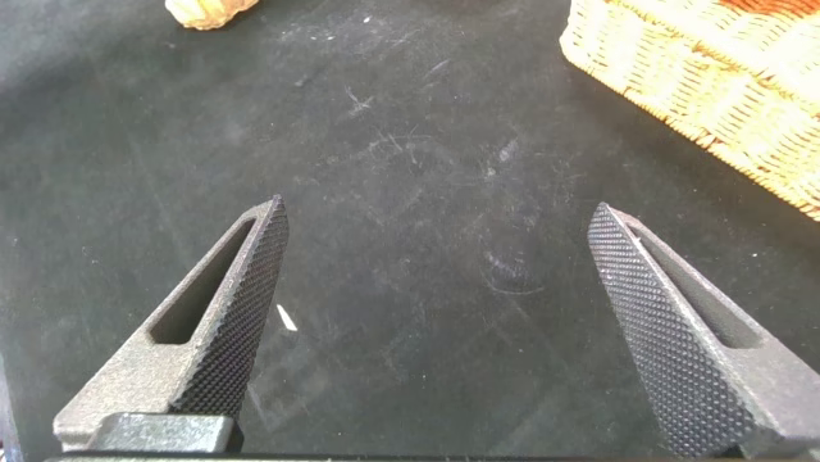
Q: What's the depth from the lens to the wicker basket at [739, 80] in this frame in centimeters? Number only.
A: 20.7
